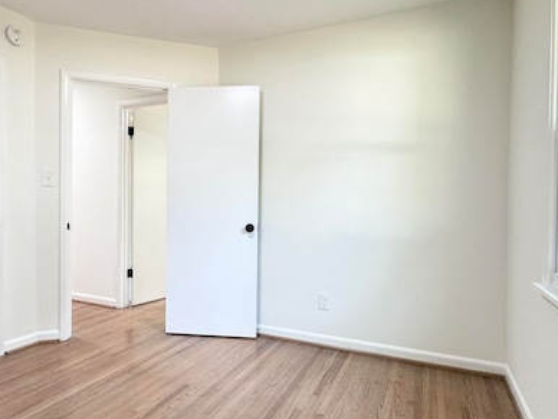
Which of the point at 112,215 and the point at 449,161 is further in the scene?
the point at 112,215

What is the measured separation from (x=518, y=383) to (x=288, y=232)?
5.58ft

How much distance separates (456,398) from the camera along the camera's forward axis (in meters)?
2.24

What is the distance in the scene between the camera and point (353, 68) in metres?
2.88

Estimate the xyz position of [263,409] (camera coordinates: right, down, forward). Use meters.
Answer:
(-0.09, 1.05, 2.04)

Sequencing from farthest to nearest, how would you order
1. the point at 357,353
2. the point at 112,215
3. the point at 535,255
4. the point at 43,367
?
the point at 112,215 > the point at 357,353 > the point at 43,367 > the point at 535,255

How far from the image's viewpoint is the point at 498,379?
2494 mm

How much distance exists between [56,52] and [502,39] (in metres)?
3.09

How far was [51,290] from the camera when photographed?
9.38ft

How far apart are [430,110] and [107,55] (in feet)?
8.05

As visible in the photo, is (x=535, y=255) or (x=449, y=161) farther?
(x=449, y=161)

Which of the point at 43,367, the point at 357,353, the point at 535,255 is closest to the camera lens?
the point at 535,255

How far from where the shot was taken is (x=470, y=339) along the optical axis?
260cm

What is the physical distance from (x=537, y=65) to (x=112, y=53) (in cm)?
281

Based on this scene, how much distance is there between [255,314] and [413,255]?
1289 millimetres

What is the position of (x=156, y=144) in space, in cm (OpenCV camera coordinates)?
(-134, -69, 408)

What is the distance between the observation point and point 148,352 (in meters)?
2.74

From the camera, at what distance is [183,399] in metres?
2.09

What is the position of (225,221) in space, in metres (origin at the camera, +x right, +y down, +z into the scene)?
(-0.45, 0.09, 3.10)

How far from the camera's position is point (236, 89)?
3.06 m

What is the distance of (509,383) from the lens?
7.78 ft

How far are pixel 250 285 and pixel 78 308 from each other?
1.95m

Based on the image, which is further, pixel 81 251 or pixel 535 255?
pixel 81 251
